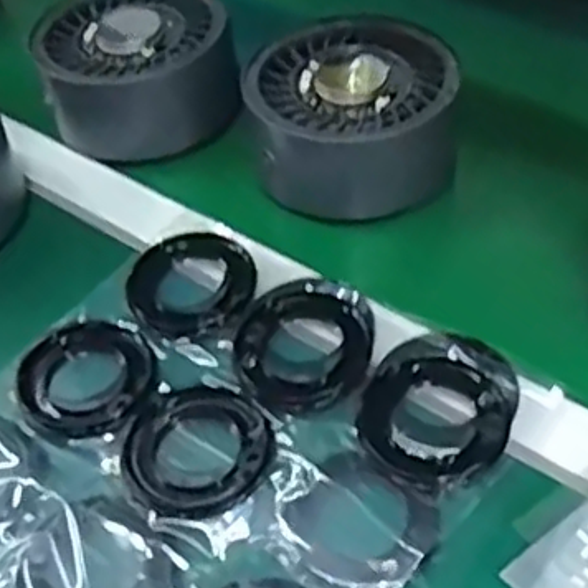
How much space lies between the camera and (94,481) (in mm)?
479

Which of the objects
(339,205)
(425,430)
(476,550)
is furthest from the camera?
(339,205)

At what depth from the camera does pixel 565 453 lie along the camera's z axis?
46.5 centimetres

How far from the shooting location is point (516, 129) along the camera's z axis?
40.06 inches

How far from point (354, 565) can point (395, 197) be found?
27.7 centimetres

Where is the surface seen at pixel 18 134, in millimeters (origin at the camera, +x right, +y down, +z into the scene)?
(-199, -114, 684)

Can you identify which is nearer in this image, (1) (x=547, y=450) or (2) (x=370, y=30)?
(1) (x=547, y=450)

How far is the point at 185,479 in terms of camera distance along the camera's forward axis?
47.2cm

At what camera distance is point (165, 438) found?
48.8 centimetres

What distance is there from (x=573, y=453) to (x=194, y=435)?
196 millimetres

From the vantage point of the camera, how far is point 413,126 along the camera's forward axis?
586 mm

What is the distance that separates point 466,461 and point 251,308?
159 millimetres

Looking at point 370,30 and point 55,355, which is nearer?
point 55,355

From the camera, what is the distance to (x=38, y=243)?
64.7cm

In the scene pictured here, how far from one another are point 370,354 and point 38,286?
0.874ft

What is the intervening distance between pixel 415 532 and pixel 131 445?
156 mm

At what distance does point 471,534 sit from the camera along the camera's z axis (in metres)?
0.440

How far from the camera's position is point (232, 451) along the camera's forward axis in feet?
1.572

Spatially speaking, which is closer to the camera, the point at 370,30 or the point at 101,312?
the point at 101,312

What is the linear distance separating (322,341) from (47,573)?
0.637 ft

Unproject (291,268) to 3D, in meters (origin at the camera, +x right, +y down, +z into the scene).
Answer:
(-0.002, -0.015, 0.566)

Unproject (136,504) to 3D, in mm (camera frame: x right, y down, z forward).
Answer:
(-79, 106, 461)

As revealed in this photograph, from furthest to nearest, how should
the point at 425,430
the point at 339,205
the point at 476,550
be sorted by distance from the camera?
the point at 339,205 > the point at 425,430 > the point at 476,550
